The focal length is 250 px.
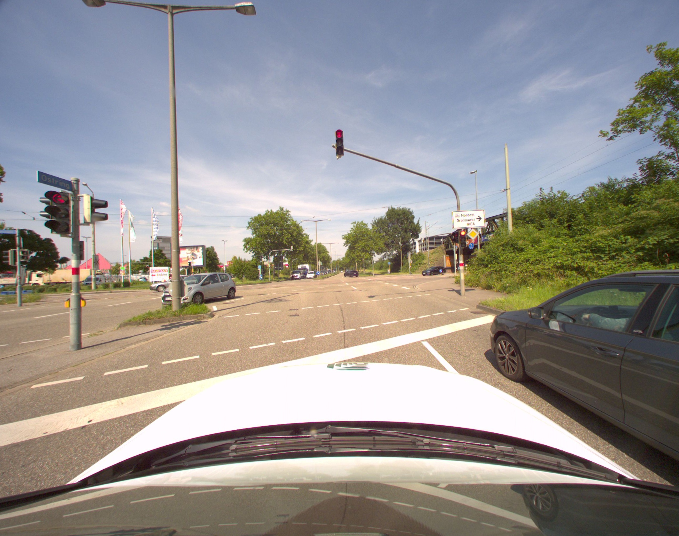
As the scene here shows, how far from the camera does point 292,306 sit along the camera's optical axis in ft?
34.1

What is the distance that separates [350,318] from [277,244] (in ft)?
140

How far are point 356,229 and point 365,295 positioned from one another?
44.5m

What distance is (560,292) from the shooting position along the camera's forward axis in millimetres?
2747

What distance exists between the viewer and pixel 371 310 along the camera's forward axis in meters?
8.97

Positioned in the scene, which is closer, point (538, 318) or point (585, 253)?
point (538, 318)

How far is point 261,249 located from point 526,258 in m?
40.3

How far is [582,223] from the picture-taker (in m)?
14.7

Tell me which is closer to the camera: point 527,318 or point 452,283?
point 527,318

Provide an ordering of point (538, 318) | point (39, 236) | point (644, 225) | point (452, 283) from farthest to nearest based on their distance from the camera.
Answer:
1. point (39, 236)
2. point (452, 283)
3. point (644, 225)
4. point (538, 318)

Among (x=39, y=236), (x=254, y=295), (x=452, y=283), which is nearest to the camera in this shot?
(x=254, y=295)

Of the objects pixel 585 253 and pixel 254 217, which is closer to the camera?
pixel 585 253

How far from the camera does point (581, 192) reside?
17.4 meters

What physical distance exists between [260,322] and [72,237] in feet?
14.3

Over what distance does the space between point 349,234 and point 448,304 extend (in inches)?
2002

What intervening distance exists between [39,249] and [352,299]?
159 feet

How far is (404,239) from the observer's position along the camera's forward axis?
63.1m

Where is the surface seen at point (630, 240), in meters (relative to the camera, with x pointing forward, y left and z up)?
(9.37, -10.54, 0.93)

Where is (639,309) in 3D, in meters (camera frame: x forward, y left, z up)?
(1.98, -2.30, -0.33)

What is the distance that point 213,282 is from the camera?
41.3ft

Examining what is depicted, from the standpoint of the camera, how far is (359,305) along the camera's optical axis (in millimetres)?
10284

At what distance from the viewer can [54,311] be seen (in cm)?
1172

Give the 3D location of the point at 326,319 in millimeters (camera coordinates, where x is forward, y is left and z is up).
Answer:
(7580, 532, -1549)
